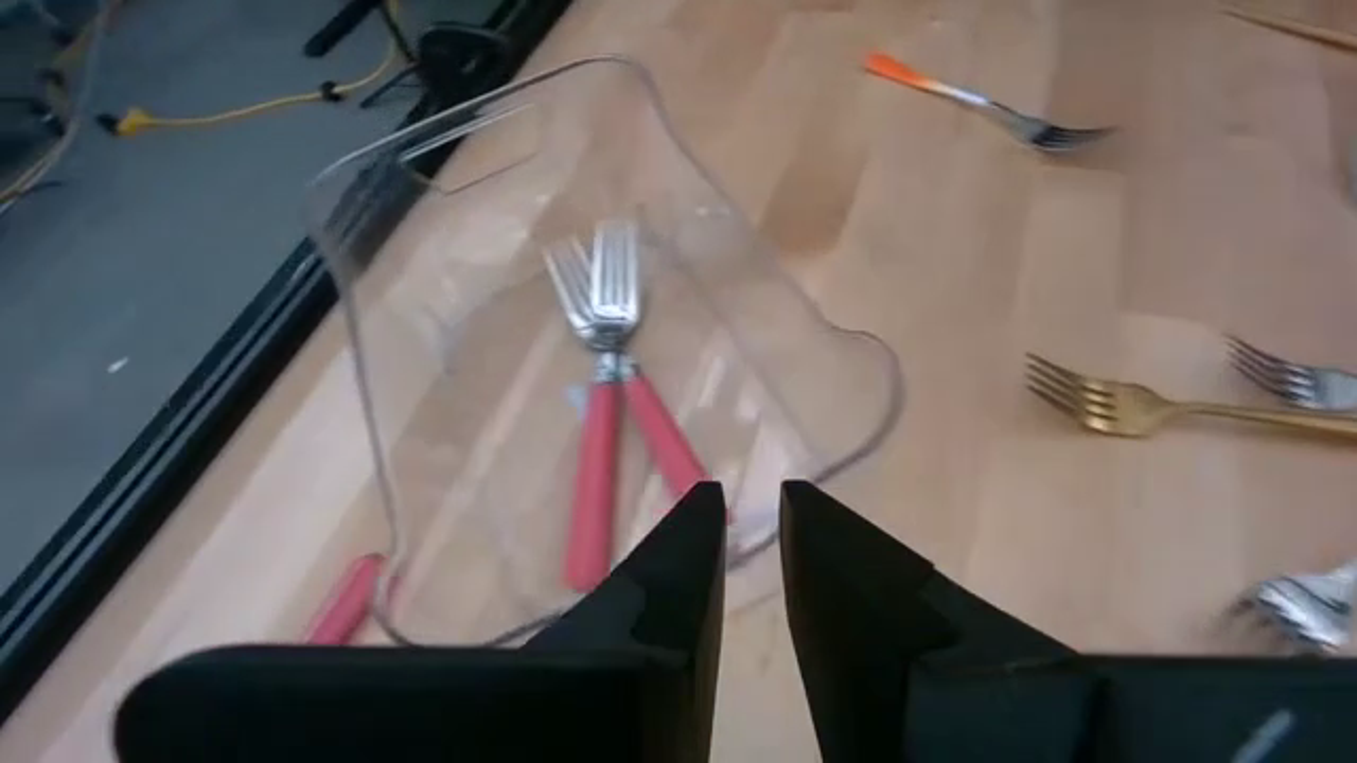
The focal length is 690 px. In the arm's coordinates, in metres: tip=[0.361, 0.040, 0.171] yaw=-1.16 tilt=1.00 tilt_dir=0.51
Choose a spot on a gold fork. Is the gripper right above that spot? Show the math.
Gold fork: at (1118, 410)
Going straight down, the gripper lands at: (790, 728)
Offset right in the picture ≈ 0.151 m
Offset up in the picture ≈ 0.117 m
Picture right, in the arm's axes = (cos(yaw), sin(yaw)) = (cos(-1.16), sin(-1.16)) = (0.399, -0.917)
Picture up, in the arm's axes = (-sin(yaw), cos(yaw)) = (0.917, 0.399)
Move = offset right · picture right + offset up · picture up = 0.151 · (0.399, -0.917) + 0.117 · (0.917, 0.399) = (0.168, -0.092) m
Target = tip + move = (0.361, 0.040) + (0.168, -0.092) = (0.529, -0.052) m
Distance to move = √(0.168² + (-0.092)²) = 0.192 m
Lined up (within 0.02 m)? 0.192 ≥ 0.02, so no
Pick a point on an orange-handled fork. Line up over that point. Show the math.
Orange-handled fork: at (1052, 138)
Going straight down, the gripper lands at: (790, 728)
Offset right in the picture ≈ 0.180 m
Offset up in the picture ≈ 0.302 m
Picture right, in the arm's axes = (cos(yaw), sin(yaw)) = (cos(-1.16), sin(-1.16)) = (0.399, -0.917)
Picture up, in the arm's axes = (-sin(yaw), cos(yaw)) = (0.917, 0.399)
Move = offset right · picture right + offset up · picture up = 0.180 · (0.399, -0.917) + 0.302 · (0.917, 0.399) = (0.349, -0.045) m
Target = tip + move = (0.361, 0.040) + (0.349, -0.045) = (0.710, -0.005) m
Distance to move = √(0.349² + (-0.045)²) = 0.352 m
Already lined up (within 0.02 m)? 0.352 ≥ 0.02, so no
